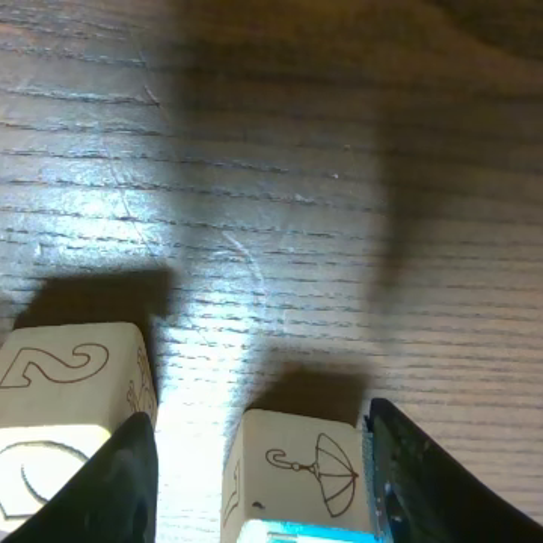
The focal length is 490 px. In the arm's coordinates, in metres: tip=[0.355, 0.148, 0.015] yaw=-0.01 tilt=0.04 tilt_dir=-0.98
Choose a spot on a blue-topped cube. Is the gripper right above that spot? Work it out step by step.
Blue-topped cube: pixel (290, 462)
Spot straight below the gripper: (246, 367)
Error right in the picture ≈ 0.009 m
Error up in the picture ≈ -0.014 m
Picture right, in the arm's axes = (cos(yaw), sin(yaw)) = (cos(-0.01), sin(-0.01)) = (1.000, -0.010)
Picture up, in the arm's axes = (-sin(yaw), cos(yaw)) = (0.010, 1.000)
Move = error right × picture right + error up × picture up = 0.009 × (1.000, -0.010) + (-0.014) × (0.010, 1.000) = (0.009, -0.014) m
New position = tip + move = (0.355, 0.148) + (0.009, -0.014) = (0.364, 0.134) m
Length of the move = √(0.009² + (-0.014)²) = 0.017 m
Lined up (within 0.02 m)? 0.017 < 0.02, so yes
